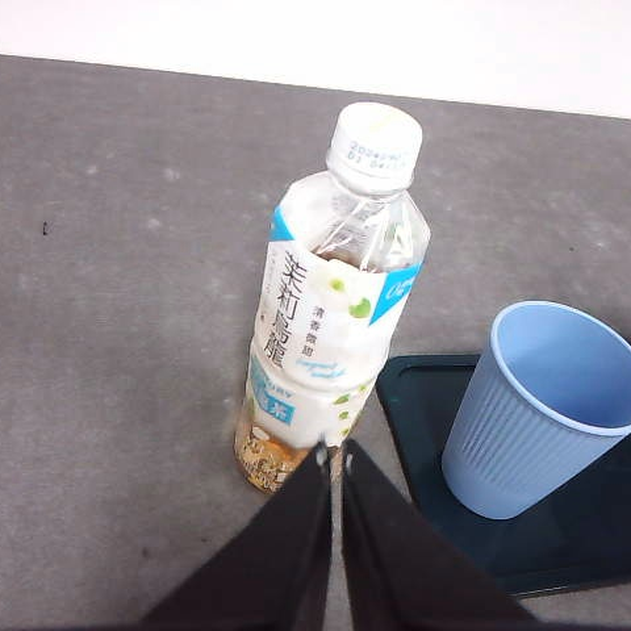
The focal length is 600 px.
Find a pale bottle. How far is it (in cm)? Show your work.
Location: (335, 316)
Edge pixels: (262, 287), (401, 311)
Span in the image = √((401 - 262)² + (311 - 287)²) = 141 px
Actual span ≈ 6.0 cm
Distance = focal length · actual span / span in the image = 600 · 6.0 / 141 = 25.5 cm
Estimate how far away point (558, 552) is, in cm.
33.8
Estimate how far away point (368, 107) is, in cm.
21.5
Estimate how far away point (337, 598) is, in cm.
30.0
